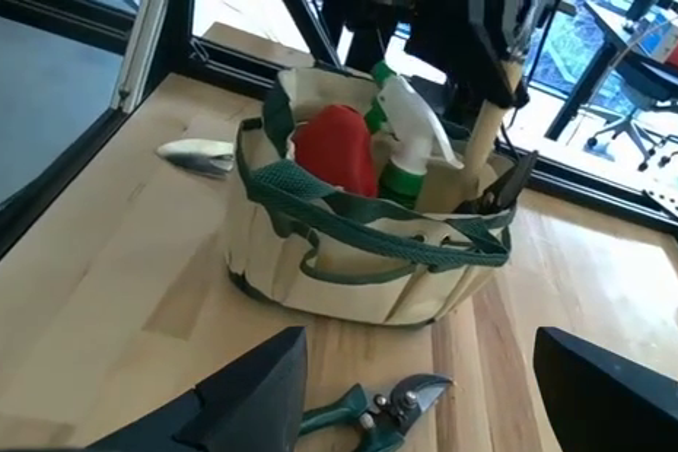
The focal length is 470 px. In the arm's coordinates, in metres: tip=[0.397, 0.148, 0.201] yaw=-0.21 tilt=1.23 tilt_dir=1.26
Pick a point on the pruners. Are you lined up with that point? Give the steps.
Pruners: at (363, 423)
Where the gripper would land if lowered straight down: below the picture
Error right in the picture ≈ 0.030 m
Error up in the picture ≈ 0.093 m
Picture right, in the arm's axes = (cos(yaw), sin(yaw)) = (cos(-0.21), sin(-0.21)) = (0.978, -0.208)
Picture up, in the arm's axes = (-sin(yaw), cos(yaw)) = (0.208, 0.978)
Move = error right · picture right + error up · picture up = 0.030 · (0.978, -0.208) + 0.093 · (0.208, 0.978) = (0.049, 0.085) m
Target = tip + move = (0.397, 0.148) + (0.049, 0.085) = (0.446, 0.233) m
Distance to move = √(0.049² + 0.085²) = 0.098 m
Lined up (within 0.02 m)? 0.098 ≥ 0.02, so no
